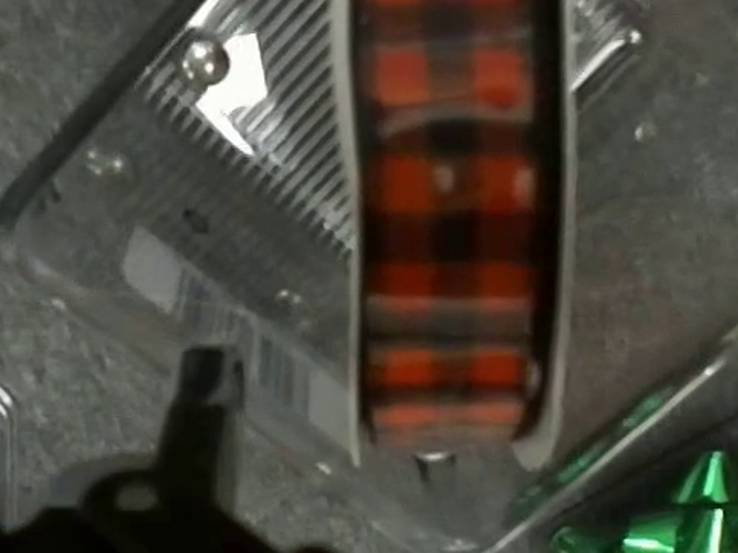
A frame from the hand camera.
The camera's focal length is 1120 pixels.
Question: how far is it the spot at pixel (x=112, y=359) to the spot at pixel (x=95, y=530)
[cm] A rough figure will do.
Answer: approx. 15cm

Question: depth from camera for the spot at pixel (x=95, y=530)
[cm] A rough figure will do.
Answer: approx. 11cm

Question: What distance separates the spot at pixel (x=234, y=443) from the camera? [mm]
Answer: approx. 139mm

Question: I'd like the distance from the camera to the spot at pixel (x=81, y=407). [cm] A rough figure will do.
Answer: approx. 26cm

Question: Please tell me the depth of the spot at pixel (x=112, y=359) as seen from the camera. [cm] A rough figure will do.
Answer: approx. 25cm

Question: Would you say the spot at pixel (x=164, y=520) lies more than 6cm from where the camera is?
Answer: yes

